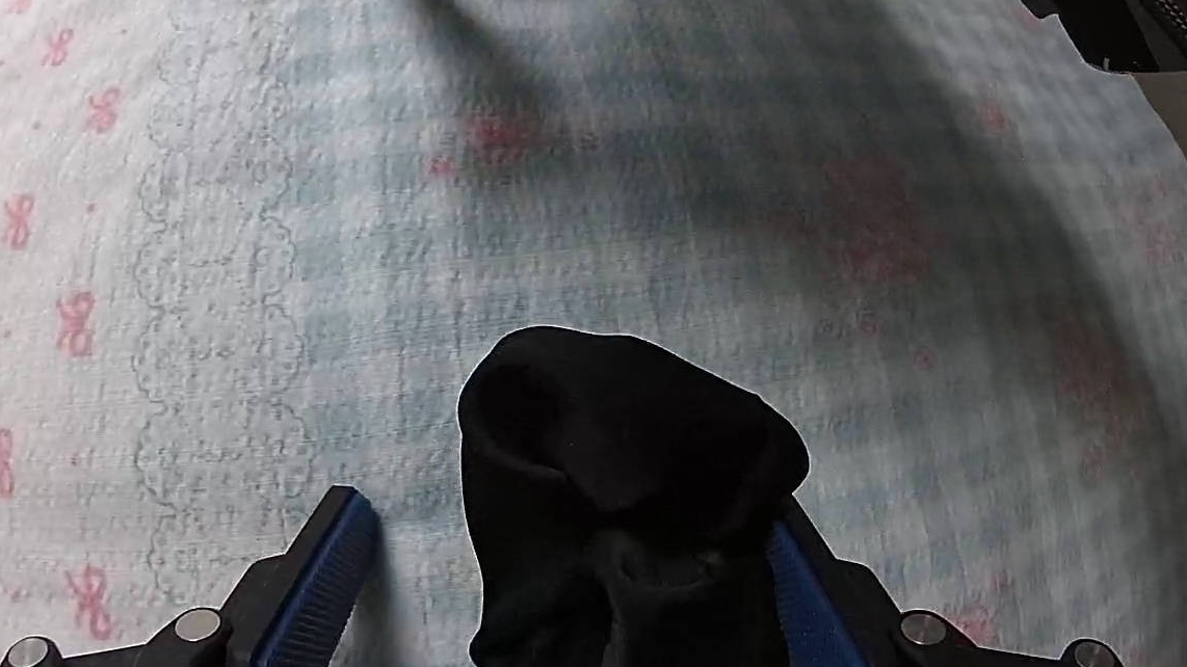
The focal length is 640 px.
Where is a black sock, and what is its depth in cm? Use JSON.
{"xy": [627, 531], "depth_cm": 9.6}
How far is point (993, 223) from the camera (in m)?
0.161
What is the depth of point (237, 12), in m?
0.144
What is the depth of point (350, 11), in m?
0.149
